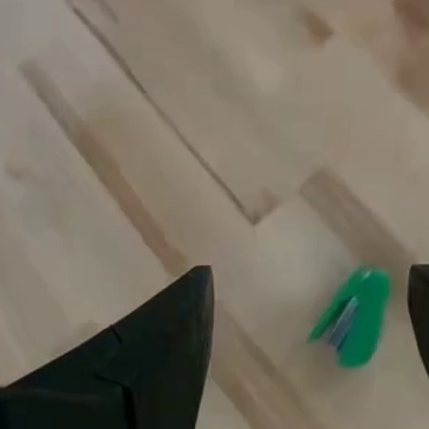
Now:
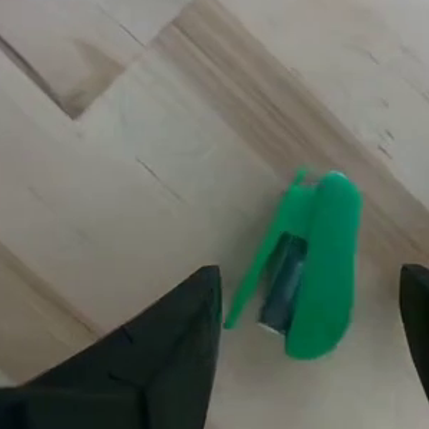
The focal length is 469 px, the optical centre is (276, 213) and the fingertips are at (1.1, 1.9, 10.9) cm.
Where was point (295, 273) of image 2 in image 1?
[353, 314]
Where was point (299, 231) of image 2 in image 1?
[359, 292]
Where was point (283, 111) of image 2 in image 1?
[364, 230]
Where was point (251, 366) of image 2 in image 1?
[322, 371]
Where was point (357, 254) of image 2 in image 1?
[386, 311]
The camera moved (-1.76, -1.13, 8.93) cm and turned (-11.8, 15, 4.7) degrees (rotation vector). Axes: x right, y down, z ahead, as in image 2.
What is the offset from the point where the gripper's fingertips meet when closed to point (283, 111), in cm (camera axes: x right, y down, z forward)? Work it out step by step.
In image 1: (364, 230)
Lens distortion: small
Corrected for the turn = (364, 230) rotated by (11.8, -15, -4.7) degrees = (237, 130)
Disparity in x = 237 - 283 = -46 px
Pixels from centre = 237 - 276 = -39 px
Depth = (focal length * move right - pixels from centre * move ahead) / disparity = (469 * (-1.76) - (-39) * 8.93) / (-46) = (-825.44 - (-348.27)) / (-46) = -477.17 / (-46) = 10.4 cm
Right of the camera = (x - centre x) * depth / focal length = (283 - 276) * 10.4 / 469 = 0.2 cm
Down from the camera = (y - centre y) * depth / focal length = (111 - 213) * 10.4 / 469 = -2.3 cm
From the fingertips = (right, down, depth) - fingertips = (0.2, -2.3, 10.4) - (1.1, 1.9, 10.9) = (-0.9, -4.2, -0.5) cm
Between the fingers? no
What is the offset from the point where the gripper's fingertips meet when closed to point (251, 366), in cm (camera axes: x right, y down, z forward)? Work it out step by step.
In image 1: (322, 371)
Lens distortion: small
Corrected for the turn = (322, 371) rotated by (11.8, -15, -4.7) degrees = (207, 270)
Disparity in y = 270 - 366 = -96 px
Pixels from centre = 270 - 213 = 57 px
Depth = (focal length * move down - pixels from centre * move ahead) / disparity = (469 * (-1.13) - 57 * 8.93) / (-96) = (-529.97 - 509.01) / (-96) = -1038.98 / (-96) = 10.8 cm
Right of the camera = (x - centre x) * depth / focal length = (251 - 276) * 10.8 / 469 = -0.6 cm
Down from the camera = (y - centre y) * depth / focal length = (366 - 213) * 10.8 / 469 = 3.5 cm
From the fingertips = (right, down, depth) - fingertips = (-0.6, 3.5, 10.8) - (1.1, 1.9, 10.9) = (-1.7, 1.6, -0.1) cm
Between the fingers? maybe
